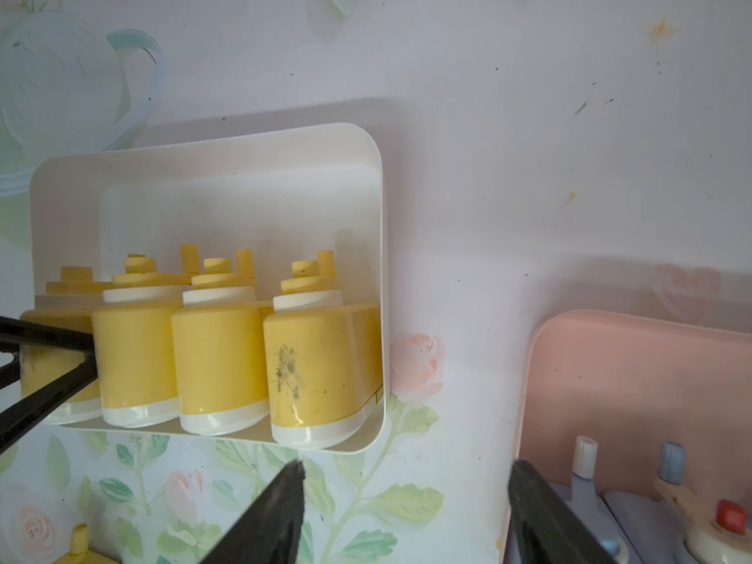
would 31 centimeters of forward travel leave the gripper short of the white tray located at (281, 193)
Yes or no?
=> no
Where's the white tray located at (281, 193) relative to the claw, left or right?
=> left
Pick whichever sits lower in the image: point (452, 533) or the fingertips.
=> point (452, 533)
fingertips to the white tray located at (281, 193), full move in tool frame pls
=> left: 9.8 centimeters, up: 4.3 centimeters and forward: 18.3 centimeters
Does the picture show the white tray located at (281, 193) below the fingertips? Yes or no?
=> no
